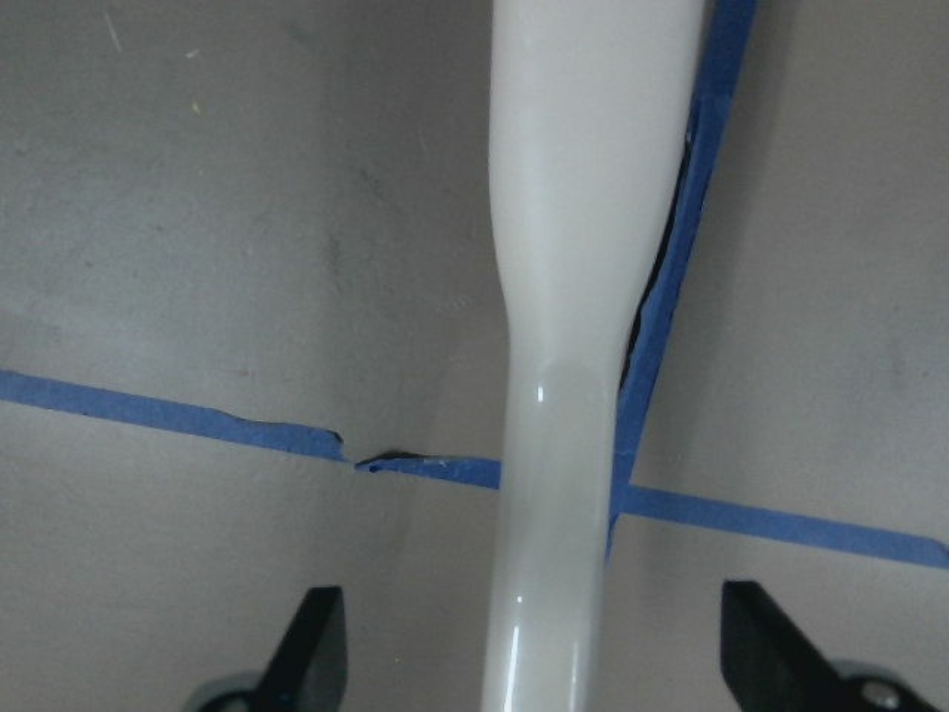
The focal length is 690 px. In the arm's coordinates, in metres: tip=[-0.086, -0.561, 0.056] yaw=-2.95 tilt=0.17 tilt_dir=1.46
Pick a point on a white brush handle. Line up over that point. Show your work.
White brush handle: at (590, 74)
Going straight down, the gripper lands at: (529, 609)
Error right in the image ~ 0.011 m
Error up in the image ~ 0.116 m
Image right, in the arm's axes = (cos(yaw), sin(yaw)) = (cos(-2.95), sin(-2.95)) = (-0.982, -0.190)
Image up, in the arm's axes = (-sin(yaw), cos(yaw)) = (0.190, -0.982)
Move = error right * image right + error up * image up = 0.011 * (-0.982, -0.190) + 0.116 * (0.190, -0.982) = (0.011, -0.116) m
New position = tip + move = (-0.086, -0.561) + (0.011, -0.116) = (-0.075, -0.677) m
Length of the move = sqrt(0.011**2 + (-0.116)**2) = 0.117 m
Lined up before moving (within 0.02 m)? 0.117 >= 0.02, so no
